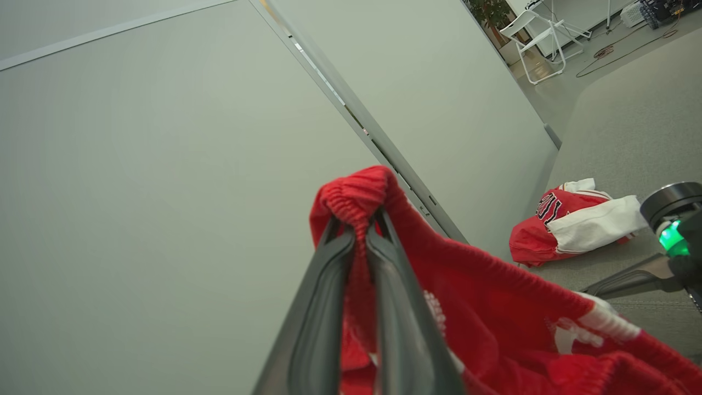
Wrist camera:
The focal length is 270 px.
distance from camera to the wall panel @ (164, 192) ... 0.476 meters
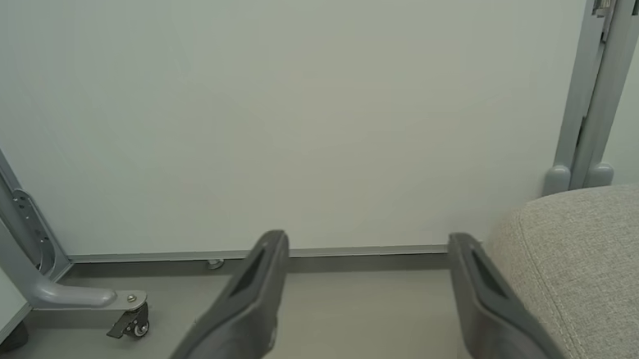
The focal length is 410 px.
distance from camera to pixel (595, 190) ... 0.383 meters
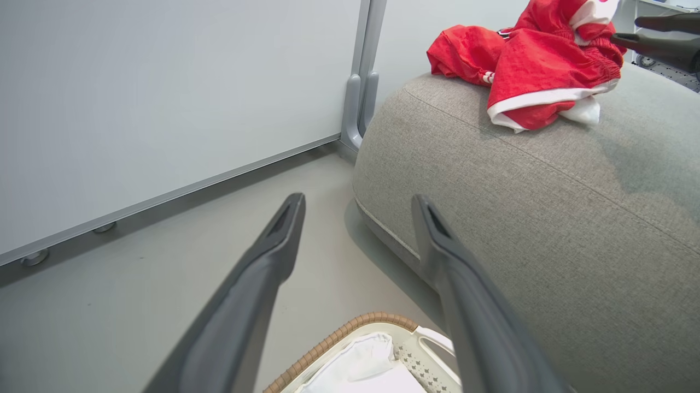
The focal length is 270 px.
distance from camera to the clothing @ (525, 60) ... 0.284 meters
